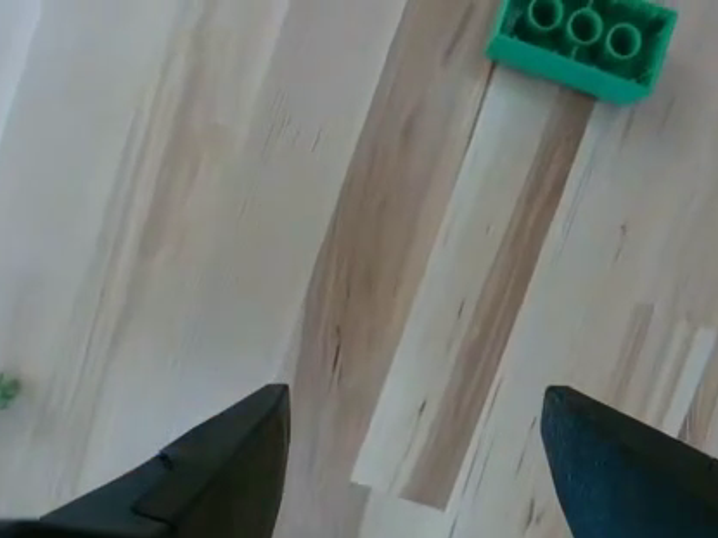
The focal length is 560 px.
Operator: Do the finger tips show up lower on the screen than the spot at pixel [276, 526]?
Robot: No.
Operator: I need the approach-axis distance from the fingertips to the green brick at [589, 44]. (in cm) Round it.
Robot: 14 cm or so.
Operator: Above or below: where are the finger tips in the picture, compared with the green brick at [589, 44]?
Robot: In the picture, the finger tips are below the green brick at [589, 44].
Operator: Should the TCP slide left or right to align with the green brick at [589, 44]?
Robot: Right, no doubt.
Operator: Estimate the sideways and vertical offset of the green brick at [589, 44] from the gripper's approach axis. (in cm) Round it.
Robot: It's 7 cm to the right and 8 cm up in the gripper's frame.
